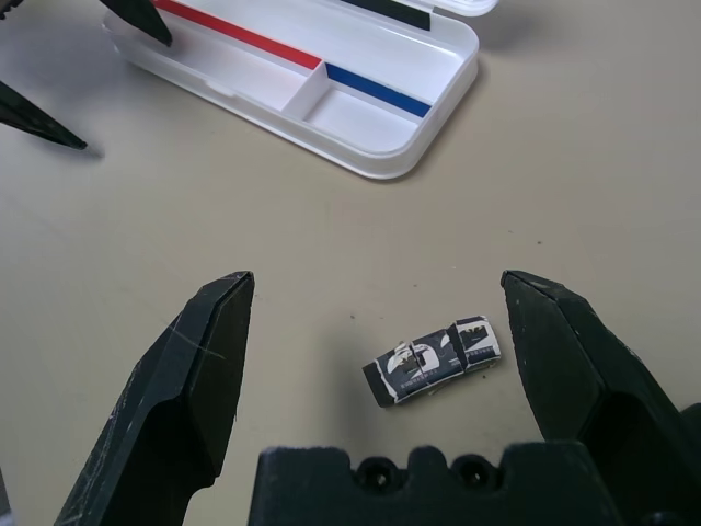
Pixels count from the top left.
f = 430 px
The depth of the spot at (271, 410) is 15.6 centimeters.
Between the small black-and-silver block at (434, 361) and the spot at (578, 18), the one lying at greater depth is the spot at (578, 18).
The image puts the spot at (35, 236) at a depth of 20.7 centimeters.
